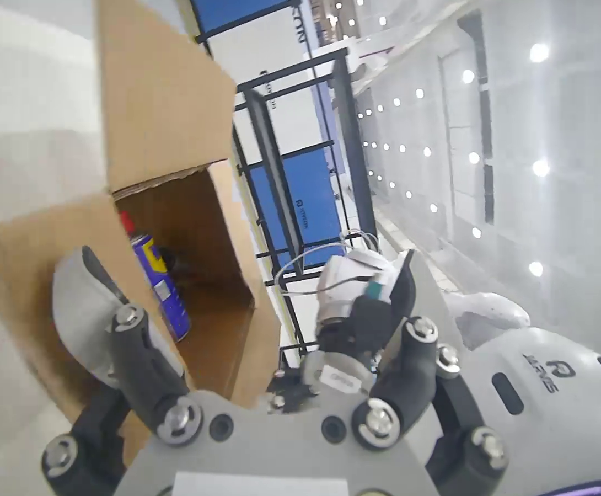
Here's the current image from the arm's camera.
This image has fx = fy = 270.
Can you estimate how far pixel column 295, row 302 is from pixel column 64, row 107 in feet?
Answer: Estimated: 11 feet.
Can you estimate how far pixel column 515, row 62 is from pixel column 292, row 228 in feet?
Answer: Estimated: 17 feet.
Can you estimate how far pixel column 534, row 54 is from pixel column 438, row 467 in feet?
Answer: Estimated: 19 feet.
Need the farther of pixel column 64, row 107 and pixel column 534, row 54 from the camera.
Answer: Pixel column 534, row 54 is further away.
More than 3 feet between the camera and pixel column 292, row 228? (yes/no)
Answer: yes
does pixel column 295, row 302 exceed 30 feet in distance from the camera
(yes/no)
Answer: no
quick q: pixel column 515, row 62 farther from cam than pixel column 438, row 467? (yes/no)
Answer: yes
